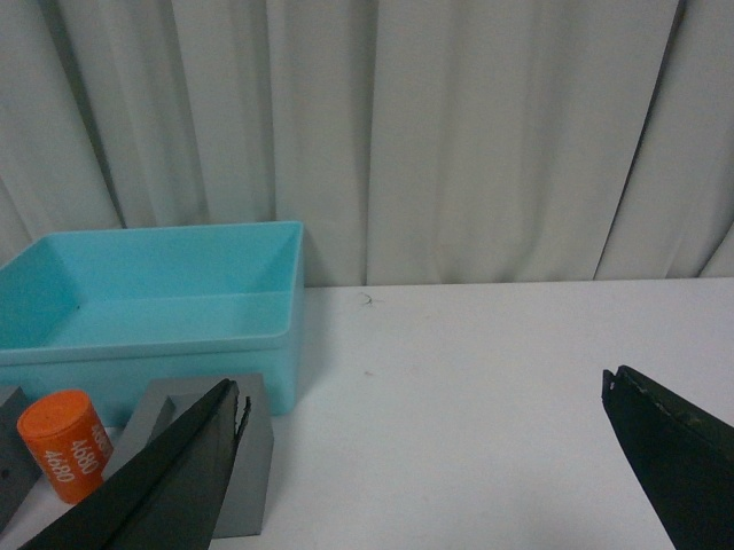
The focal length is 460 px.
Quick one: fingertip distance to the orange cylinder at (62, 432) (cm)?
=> around 32.6 centimeters
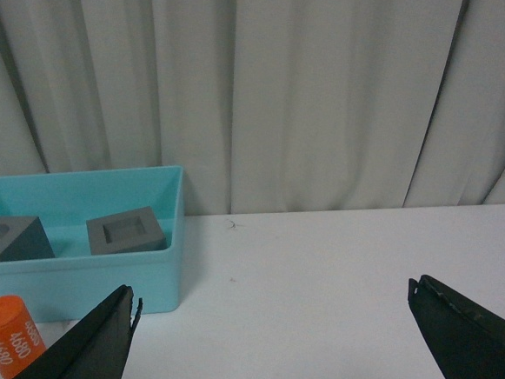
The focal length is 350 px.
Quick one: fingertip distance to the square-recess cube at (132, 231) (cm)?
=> around 38.9 centimeters
